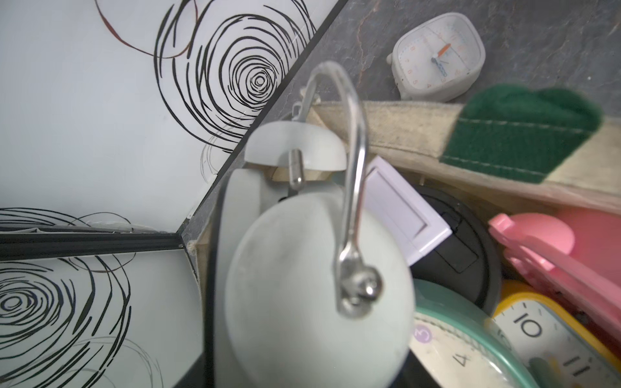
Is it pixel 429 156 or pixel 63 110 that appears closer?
pixel 429 156

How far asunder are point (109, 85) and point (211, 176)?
0.789ft

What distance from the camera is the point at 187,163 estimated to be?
1.572 ft

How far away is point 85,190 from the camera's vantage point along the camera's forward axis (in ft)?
1.326

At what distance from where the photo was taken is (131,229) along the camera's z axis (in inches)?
20.15

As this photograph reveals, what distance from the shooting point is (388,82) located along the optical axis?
33.2cm

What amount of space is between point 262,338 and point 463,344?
0.118m

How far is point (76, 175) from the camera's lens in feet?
1.243

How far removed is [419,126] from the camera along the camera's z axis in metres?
0.096

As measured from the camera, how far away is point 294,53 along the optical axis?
1.463 feet

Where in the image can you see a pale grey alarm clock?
(315, 285)

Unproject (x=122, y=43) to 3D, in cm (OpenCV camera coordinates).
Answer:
(-26.0, -20.0, 30.3)

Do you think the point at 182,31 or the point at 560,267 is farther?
the point at 182,31

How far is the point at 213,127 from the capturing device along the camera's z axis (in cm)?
45.9

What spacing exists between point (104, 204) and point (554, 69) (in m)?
0.732

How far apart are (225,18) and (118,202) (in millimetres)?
399

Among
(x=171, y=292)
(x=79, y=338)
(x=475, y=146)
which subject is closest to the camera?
(x=475, y=146)

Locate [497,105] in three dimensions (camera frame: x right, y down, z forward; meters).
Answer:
(0.068, -0.030, 0.078)
